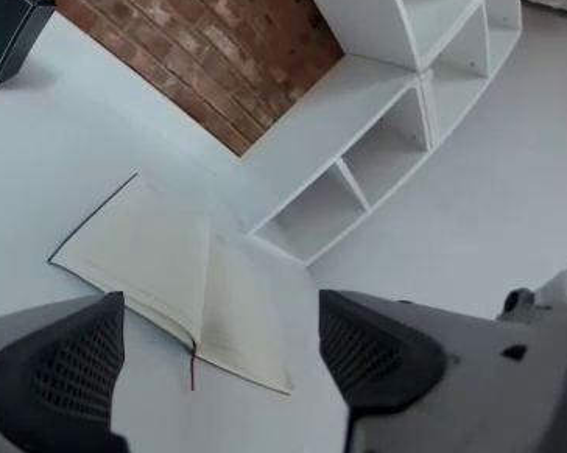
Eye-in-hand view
Measure the spot at pixel (302, 69) to the spot at pixel (276, 240), straight line. Answer in inches.

19.4 inches

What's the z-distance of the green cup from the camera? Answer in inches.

I don't see a green cup.

In terms of depth, which comes first from the camera: the thin ribbon marker or the spot at pixel (122, 97)?

the thin ribbon marker

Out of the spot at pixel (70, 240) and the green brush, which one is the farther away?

The camera can't see the green brush from here.

From the camera's point of view, is the spot at pixel (117, 70) more than 9.1 inches away? (Y/N)

Y

